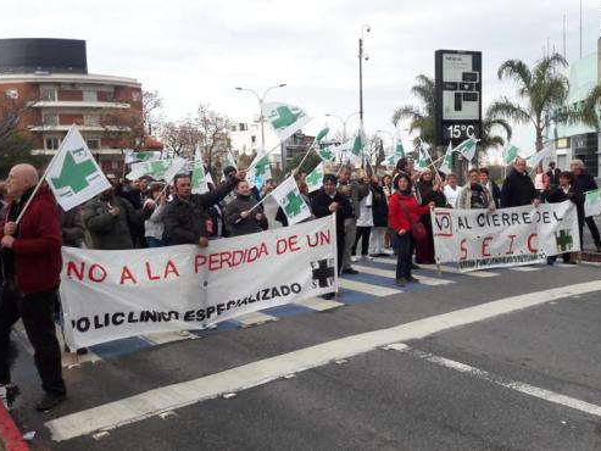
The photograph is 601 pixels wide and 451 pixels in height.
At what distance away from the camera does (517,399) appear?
4.72 meters

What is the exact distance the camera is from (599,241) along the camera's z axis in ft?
38.2

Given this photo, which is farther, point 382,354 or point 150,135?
point 150,135

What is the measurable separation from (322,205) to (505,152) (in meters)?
5.67

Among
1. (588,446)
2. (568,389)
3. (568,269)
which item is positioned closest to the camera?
(588,446)

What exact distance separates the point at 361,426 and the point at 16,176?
3317mm

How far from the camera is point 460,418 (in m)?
4.41

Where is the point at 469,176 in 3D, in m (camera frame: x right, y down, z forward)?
(3.07, -0.89, 11.01)

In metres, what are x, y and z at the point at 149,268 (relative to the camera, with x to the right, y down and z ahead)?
(-1.67, 0.48, 6.76)

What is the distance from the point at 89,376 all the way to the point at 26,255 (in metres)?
1.58

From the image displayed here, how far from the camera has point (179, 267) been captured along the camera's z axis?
23.0 feet

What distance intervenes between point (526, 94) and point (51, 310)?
2754cm

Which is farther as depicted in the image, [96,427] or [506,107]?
[506,107]

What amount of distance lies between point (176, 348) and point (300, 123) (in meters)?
3.92

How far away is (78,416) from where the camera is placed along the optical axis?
15.8 ft

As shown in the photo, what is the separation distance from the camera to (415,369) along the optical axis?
5.47m

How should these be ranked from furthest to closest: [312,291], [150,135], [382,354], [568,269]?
[150,135] → [568,269] → [312,291] → [382,354]

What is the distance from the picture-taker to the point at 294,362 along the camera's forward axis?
19.2ft

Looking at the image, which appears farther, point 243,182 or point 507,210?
point 507,210

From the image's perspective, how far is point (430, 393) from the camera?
4.92 metres

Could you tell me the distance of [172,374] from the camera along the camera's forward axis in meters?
5.69

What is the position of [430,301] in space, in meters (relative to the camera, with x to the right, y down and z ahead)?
(1.76, 1.02, 8.18)

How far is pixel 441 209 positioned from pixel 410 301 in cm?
268
